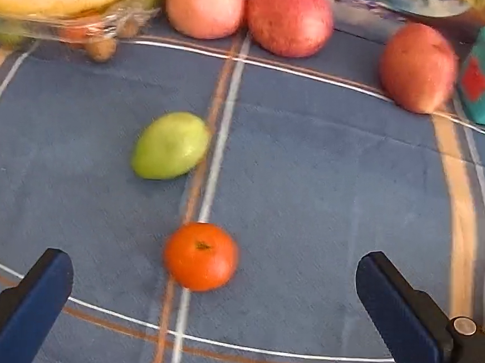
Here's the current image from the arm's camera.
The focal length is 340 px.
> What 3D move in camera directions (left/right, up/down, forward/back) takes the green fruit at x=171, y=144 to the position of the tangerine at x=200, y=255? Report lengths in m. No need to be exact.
Right by 0.02 metres / down by 0.06 metres / back by 0.04 metres.
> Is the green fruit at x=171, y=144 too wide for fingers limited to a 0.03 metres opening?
Yes.
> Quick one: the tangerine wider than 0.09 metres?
No.
